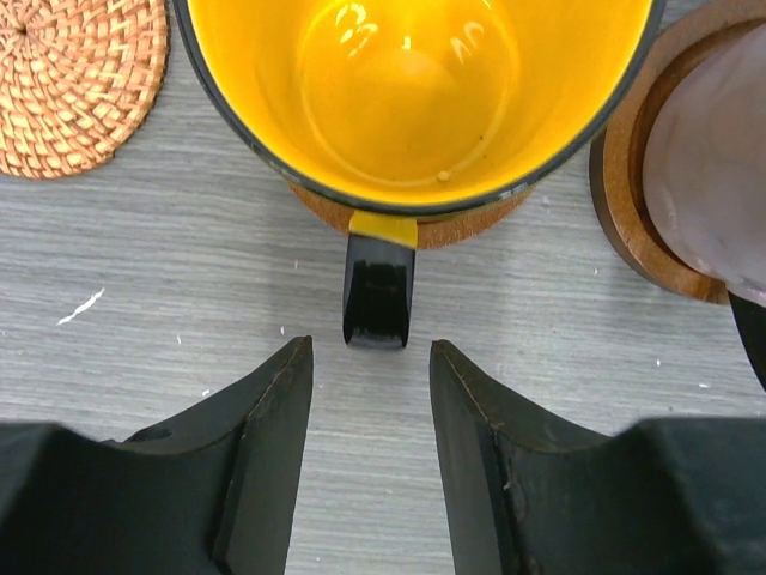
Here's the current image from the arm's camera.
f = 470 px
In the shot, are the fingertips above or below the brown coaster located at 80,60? below
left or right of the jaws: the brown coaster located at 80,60 left
